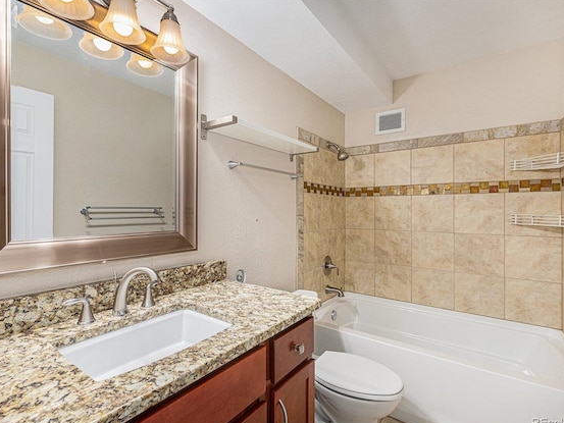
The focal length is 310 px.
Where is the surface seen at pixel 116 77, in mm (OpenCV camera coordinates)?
(-665, -536, 1215)

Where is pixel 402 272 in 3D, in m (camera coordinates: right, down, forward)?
(1.03, 0.53, 2.68)

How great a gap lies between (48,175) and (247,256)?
3.49 ft

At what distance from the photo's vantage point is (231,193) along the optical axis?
1700mm

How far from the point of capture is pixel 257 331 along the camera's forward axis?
3.08 feet

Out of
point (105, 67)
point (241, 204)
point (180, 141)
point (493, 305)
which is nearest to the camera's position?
point (105, 67)

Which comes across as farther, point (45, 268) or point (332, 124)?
point (332, 124)

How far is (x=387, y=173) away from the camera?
276 cm

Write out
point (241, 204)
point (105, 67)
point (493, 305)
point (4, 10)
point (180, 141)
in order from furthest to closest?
point (493, 305)
point (241, 204)
point (180, 141)
point (105, 67)
point (4, 10)

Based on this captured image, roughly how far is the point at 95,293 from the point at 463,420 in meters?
1.94

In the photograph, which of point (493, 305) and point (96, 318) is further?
point (493, 305)

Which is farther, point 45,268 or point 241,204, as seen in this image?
point 241,204

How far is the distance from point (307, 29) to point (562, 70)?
1804 mm

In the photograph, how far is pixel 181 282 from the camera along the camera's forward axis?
1360 millimetres

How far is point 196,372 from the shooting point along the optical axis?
722 mm

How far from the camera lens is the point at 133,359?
1.01m

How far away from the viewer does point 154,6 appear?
1.33m

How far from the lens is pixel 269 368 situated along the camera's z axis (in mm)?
1004

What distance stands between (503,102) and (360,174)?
3.78 feet

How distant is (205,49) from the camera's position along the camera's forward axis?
62.0 inches

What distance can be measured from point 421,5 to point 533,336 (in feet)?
7.33

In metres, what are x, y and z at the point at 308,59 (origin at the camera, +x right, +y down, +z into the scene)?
(0.16, -0.96, 1.96)

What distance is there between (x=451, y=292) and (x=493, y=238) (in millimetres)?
518
